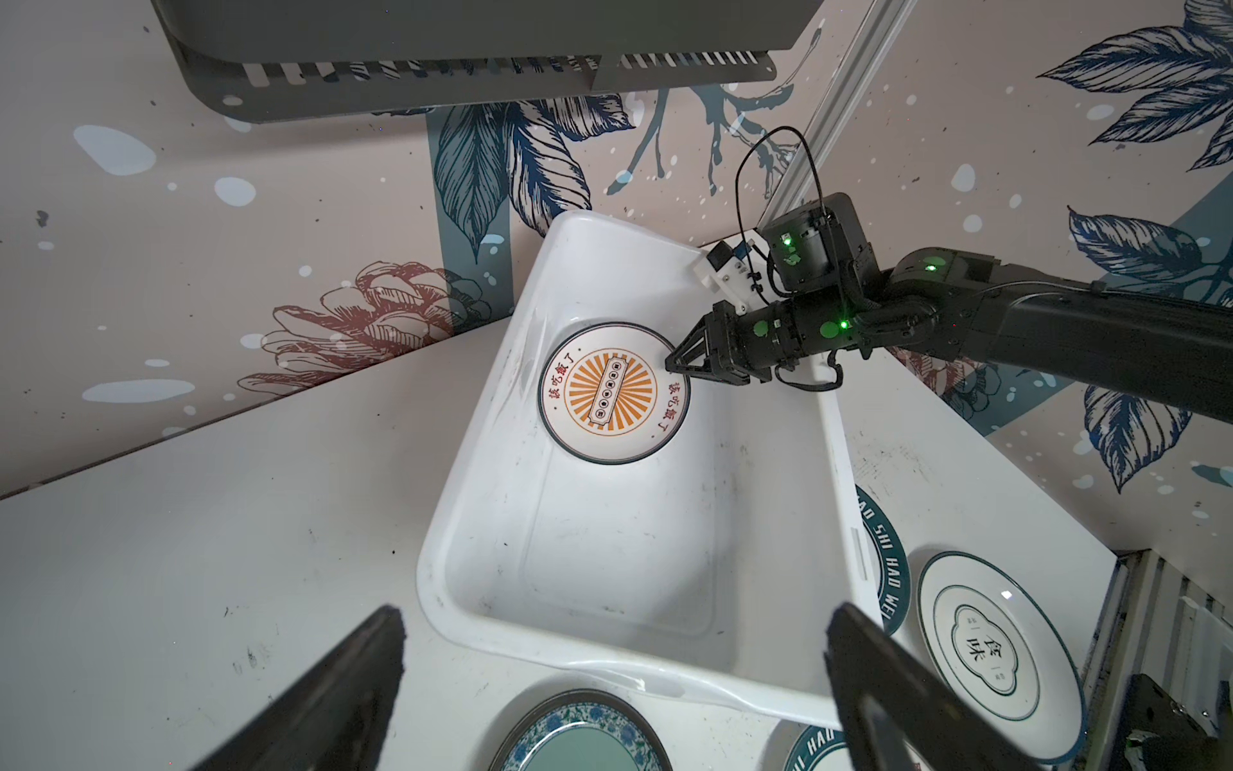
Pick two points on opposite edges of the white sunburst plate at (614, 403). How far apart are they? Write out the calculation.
Actual size ≈ 16.2 cm
Edges: (579, 332), (646, 456)
Size in pixels = √((646 - 579)² + (456 - 332)²) = 141 px
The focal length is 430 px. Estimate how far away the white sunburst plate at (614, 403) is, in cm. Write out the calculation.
Distance from the camera = focal length × actual size / size in pixels = 430 × 16.2 / 141 = 49.4 cm
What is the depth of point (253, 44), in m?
0.164
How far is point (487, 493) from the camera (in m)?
0.351
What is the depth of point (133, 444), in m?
0.405
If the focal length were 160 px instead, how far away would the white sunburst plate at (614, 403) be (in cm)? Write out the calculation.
Distance from the camera = focal length × actual size / size in pixels = 160 × 16.2 / 141 = 18.4 cm
